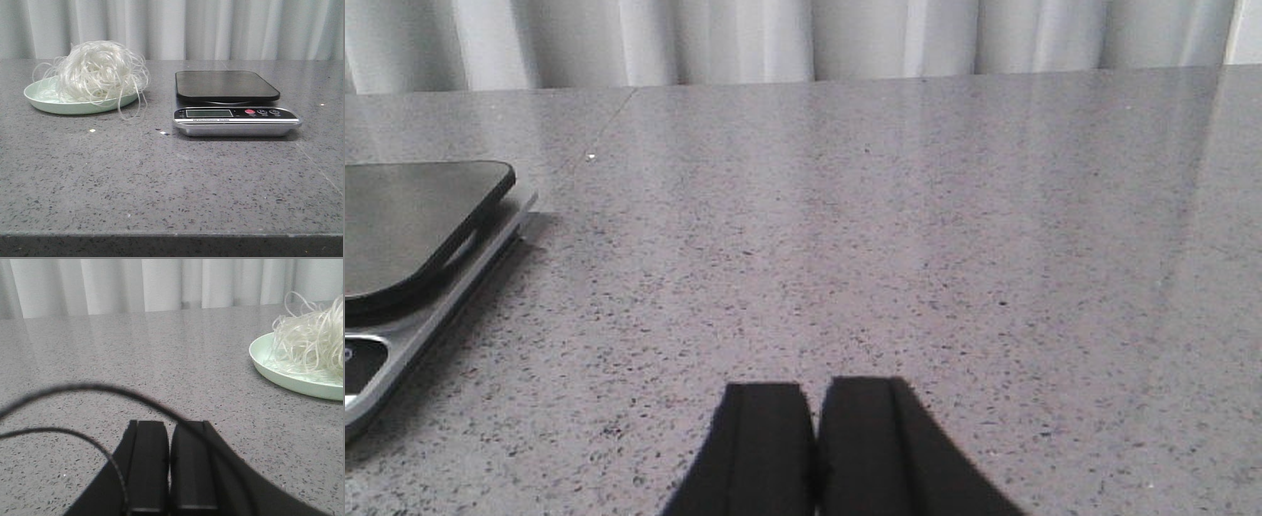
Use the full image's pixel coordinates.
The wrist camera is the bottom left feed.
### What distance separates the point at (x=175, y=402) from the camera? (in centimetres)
approximately 31.4 cm

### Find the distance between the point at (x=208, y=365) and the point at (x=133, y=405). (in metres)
approximately 0.125 m

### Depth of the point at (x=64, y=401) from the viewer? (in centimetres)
approximately 33.4 cm

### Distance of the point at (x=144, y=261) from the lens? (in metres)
approximately 0.644 m

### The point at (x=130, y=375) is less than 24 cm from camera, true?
no

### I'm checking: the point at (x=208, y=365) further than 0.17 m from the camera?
yes

